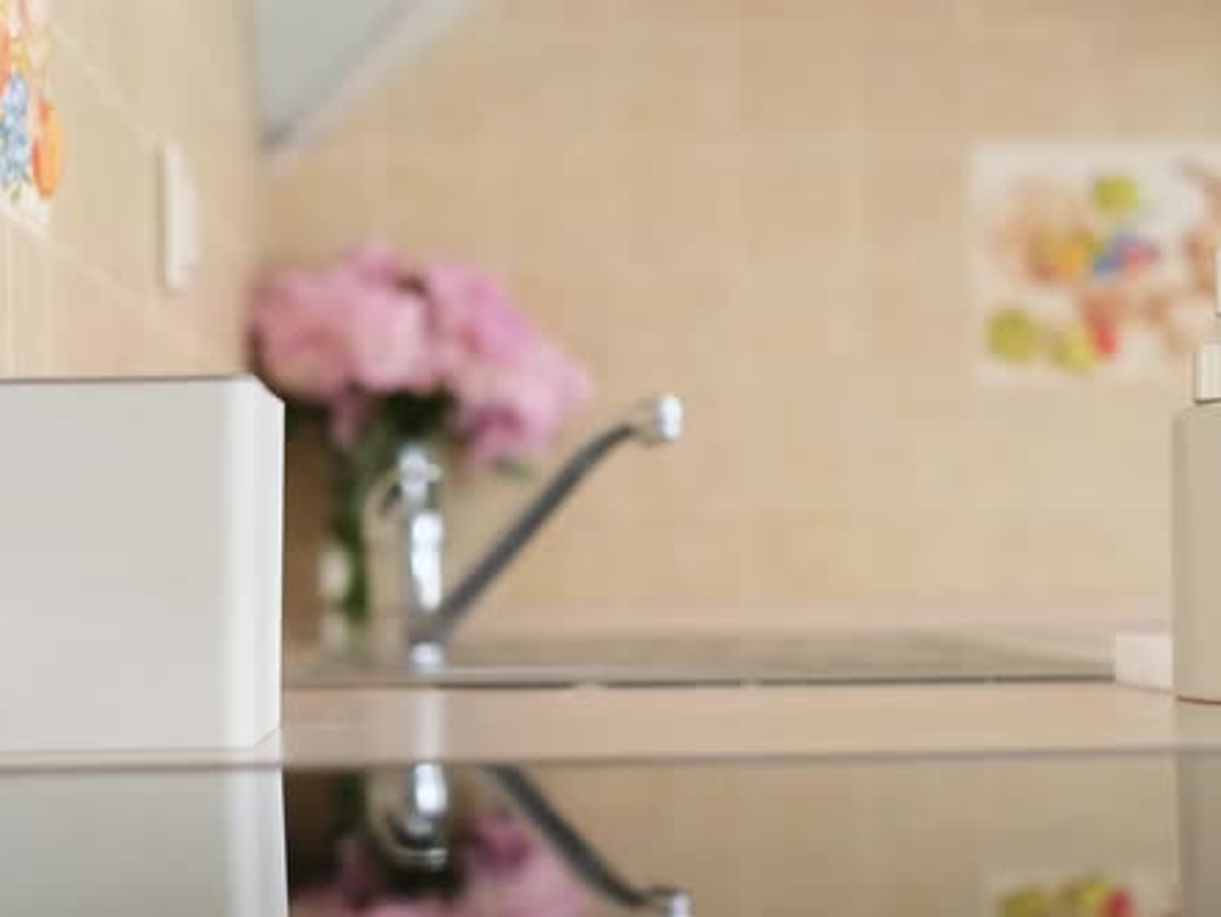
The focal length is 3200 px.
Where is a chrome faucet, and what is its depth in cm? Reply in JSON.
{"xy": [426, 531], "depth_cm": 194.4}
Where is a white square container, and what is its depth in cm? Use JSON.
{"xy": [109, 562], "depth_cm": 117.5}
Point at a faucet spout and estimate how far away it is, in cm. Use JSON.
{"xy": [540, 512], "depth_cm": 176.6}
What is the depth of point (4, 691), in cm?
117.7
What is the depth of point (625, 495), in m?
2.368
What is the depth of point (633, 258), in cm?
238.2
